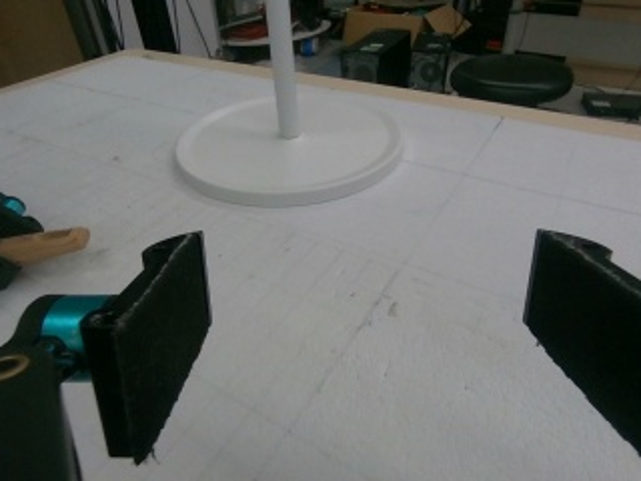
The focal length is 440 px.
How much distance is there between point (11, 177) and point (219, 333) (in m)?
0.292

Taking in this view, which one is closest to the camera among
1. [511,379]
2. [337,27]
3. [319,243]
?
[511,379]

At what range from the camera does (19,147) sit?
1.447 ft

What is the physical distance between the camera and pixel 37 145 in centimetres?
44.2

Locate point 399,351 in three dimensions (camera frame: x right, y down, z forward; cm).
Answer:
(4.0, 5.7, 22.2)

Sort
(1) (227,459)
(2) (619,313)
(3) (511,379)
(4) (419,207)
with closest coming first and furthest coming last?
(2) (619,313) → (1) (227,459) → (3) (511,379) → (4) (419,207)

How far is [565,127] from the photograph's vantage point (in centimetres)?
41.8

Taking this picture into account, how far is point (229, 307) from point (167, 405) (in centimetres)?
17.8

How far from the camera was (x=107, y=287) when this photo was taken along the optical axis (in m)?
0.269

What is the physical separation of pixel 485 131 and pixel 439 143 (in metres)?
0.054

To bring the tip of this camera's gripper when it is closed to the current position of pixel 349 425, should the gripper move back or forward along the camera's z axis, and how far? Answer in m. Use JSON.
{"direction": "forward", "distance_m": 0.080}

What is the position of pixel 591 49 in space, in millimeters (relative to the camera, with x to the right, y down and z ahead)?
(1043, -736, 1652)

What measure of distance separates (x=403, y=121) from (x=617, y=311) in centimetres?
39.6

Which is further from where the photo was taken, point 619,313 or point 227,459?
point 227,459

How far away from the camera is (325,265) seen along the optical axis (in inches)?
10.85

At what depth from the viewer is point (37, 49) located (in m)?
1.761

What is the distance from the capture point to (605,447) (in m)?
0.179

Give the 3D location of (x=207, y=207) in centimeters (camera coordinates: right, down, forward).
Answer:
(-8.7, -2.5, 33.6)

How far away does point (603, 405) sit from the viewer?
7.8 centimetres

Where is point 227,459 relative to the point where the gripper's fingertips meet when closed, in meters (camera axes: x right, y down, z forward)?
(-0.049, 0.086, 0.070)

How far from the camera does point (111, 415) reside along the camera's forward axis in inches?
2.55

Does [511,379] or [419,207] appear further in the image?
[419,207]

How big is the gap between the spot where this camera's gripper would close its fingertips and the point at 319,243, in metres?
0.182

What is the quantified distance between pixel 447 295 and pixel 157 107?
1.364ft

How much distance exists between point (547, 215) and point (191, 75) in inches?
19.54

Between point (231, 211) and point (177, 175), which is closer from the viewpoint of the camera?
point (231, 211)

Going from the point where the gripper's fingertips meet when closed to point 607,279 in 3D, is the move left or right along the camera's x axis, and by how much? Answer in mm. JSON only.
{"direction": "right", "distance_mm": 41}
